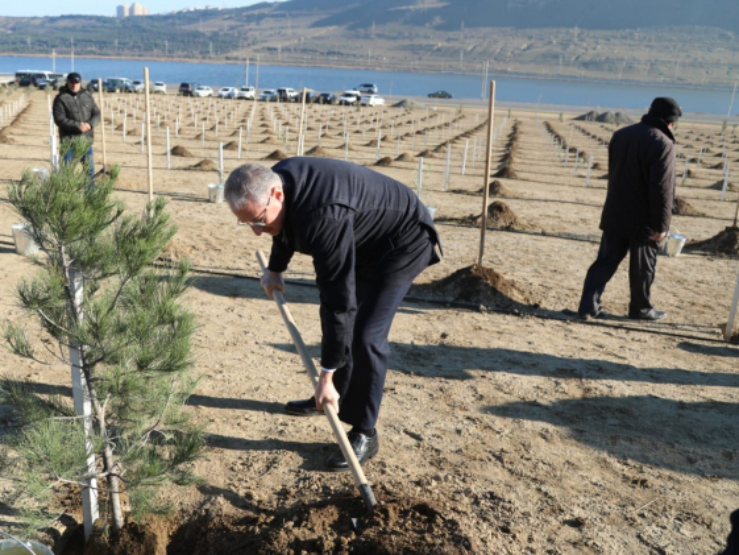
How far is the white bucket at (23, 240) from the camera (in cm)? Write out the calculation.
Edge pixels: (15, 223), (31, 256)
Actual span: about 31.5 cm
Span in pixels = sqrt((31 - 15)^2 + (256 - 223)^2) = 37 px
Focal length: about 670 px
Depth = focal length * actual span / span in pixels = 670 * 31.5 / 37 = 570.4 cm
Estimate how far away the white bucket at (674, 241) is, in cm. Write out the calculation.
Edge pixels: (678, 230), (666, 256)
Actual span: about 29.6 cm
Span in pixels = sqrt((678 - 666)^2 + (256 - 230)^2) = 29 px
Depth = focal length * actual span / span in pixels = 670 * 29.6 / 29 = 683.9 cm
